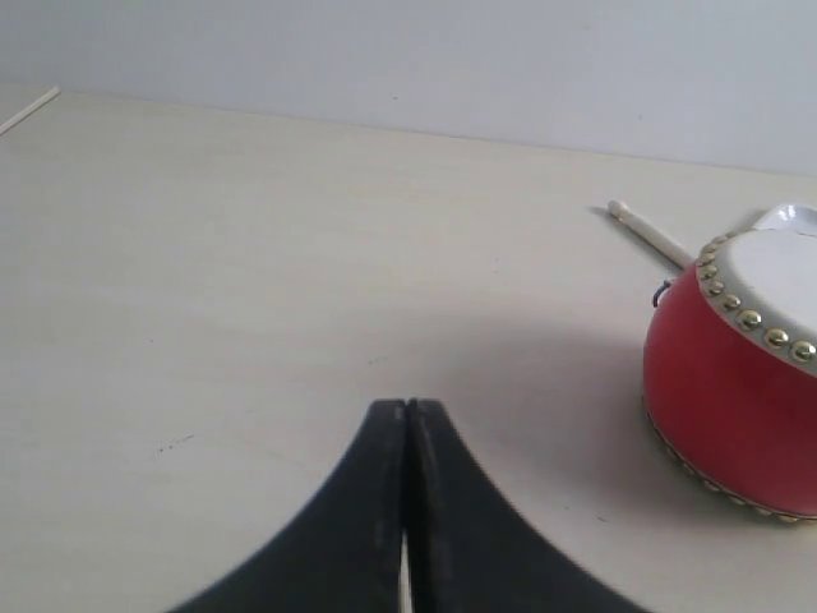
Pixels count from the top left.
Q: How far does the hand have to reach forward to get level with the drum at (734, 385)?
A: About 152 mm, forward only.
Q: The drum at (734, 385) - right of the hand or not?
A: yes
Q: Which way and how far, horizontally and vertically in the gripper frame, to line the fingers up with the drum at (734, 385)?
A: You'd move 148 mm to the right and 75 mm down.
